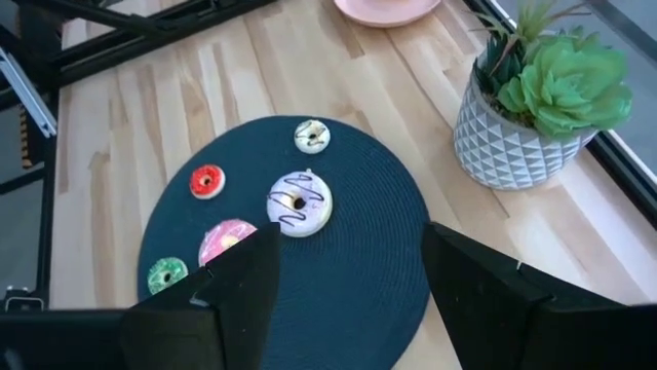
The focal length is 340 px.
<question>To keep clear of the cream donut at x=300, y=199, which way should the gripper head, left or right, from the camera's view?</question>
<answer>right</answer>
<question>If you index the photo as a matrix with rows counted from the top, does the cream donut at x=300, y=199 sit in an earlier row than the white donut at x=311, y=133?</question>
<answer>no</answer>
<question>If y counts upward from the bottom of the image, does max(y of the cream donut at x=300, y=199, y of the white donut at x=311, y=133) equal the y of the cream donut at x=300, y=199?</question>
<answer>no</answer>
